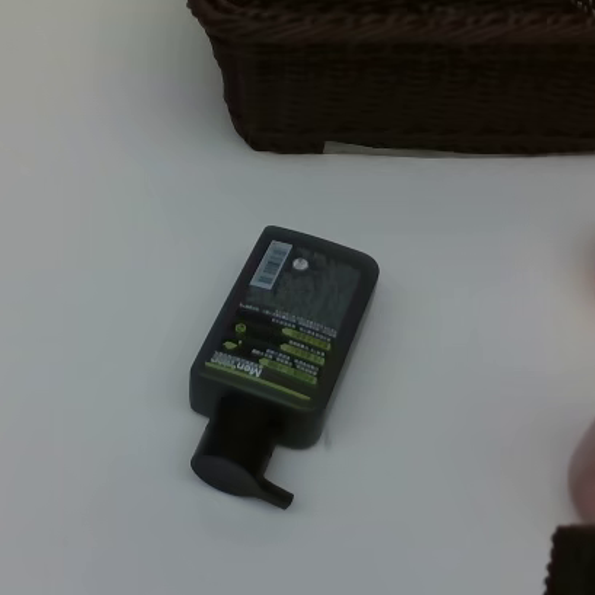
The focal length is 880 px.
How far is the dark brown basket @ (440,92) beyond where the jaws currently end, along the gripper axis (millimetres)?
About 403 mm.
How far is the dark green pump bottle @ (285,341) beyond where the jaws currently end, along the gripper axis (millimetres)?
About 281 mm.
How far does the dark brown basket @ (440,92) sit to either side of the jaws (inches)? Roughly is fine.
5 in to the right.
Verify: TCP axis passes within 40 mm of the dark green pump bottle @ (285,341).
No.
